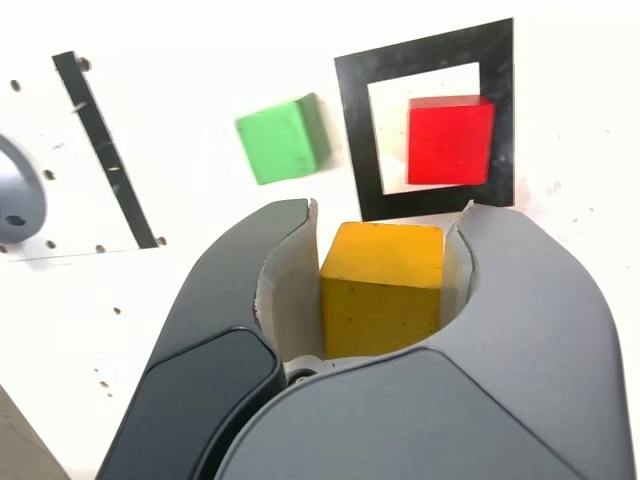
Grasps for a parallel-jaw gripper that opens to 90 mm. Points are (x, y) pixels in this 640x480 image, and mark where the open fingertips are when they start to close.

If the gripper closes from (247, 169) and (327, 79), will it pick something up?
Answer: Yes

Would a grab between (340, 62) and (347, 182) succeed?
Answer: No

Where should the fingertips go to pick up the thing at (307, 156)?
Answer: [[270, 82], [320, 178]]

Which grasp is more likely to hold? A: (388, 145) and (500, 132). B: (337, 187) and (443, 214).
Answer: A

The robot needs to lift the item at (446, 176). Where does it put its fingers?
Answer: [[388, 135], [501, 135]]

